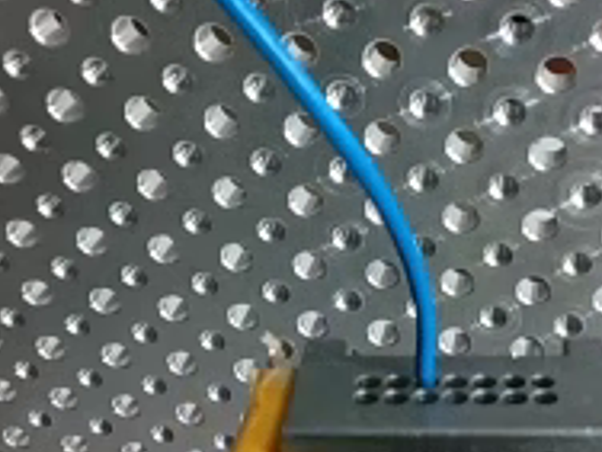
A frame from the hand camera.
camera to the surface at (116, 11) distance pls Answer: 23.6 cm.
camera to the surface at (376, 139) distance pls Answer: 23.8 cm.
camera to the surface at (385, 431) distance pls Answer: 11.1 cm.
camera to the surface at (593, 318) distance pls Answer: 24.6 cm.
